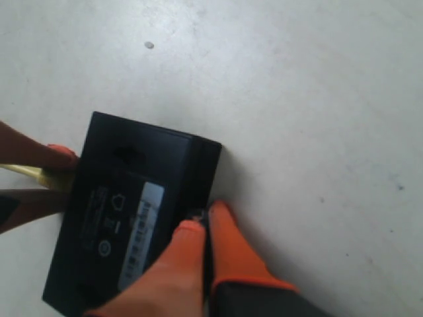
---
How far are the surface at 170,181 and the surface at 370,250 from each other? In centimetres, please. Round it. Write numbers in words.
Seven centimetres
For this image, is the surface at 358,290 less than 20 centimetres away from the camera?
Yes
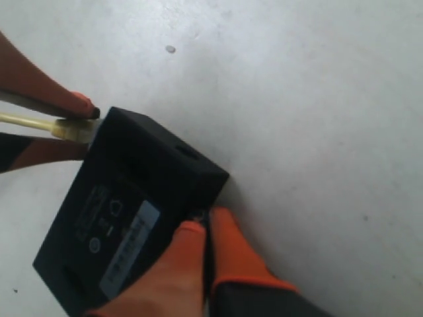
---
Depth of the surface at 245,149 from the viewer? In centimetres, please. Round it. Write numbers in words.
Thirteen centimetres
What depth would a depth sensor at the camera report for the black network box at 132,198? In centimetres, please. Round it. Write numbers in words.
Twelve centimetres
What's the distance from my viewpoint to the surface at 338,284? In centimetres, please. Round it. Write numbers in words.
Eleven centimetres
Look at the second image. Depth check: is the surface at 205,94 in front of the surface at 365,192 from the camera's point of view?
No
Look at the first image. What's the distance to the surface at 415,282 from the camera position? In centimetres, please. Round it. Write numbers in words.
Ten centimetres
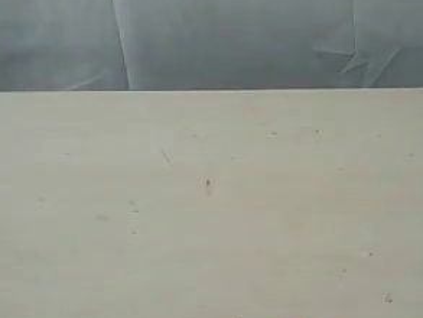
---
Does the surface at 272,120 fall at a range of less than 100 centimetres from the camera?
Yes
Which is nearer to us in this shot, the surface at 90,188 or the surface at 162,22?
The surface at 90,188
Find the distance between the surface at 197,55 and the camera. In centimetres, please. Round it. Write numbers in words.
Seventy-seven centimetres
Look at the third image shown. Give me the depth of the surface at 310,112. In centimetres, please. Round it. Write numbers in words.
Sixty-four centimetres
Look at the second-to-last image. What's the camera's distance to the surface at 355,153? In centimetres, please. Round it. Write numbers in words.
Eleven centimetres
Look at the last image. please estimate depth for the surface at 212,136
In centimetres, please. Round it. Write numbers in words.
Sixty-one centimetres
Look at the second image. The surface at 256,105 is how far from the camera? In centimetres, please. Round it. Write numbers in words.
Thirteen centimetres
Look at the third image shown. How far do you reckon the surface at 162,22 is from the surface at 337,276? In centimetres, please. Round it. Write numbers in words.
Forty-one centimetres
